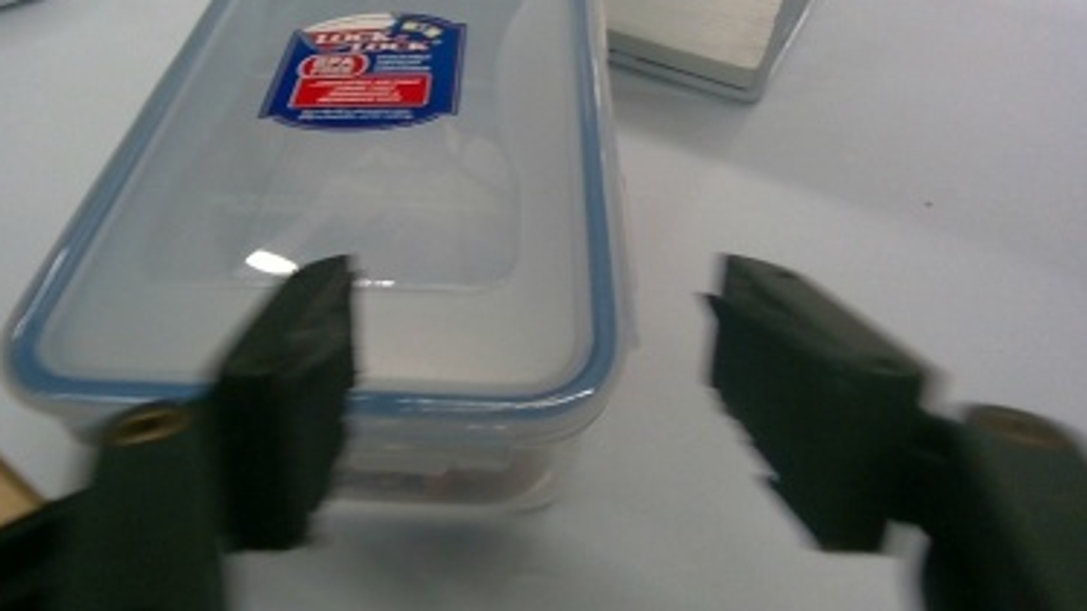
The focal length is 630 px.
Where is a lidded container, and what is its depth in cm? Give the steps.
Location: (363, 160)
Endpoints: (73, 218), (618, 218)
Span in pixels = 618 - 73 = 545 px
Actual span ~ 12.6 cm
Depth = focal length * actual span / span in pixels = 630 * 12.6 / 545 = 14.6 cm
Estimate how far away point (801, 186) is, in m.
0.233
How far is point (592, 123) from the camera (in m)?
0.157
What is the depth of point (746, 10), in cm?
28.3
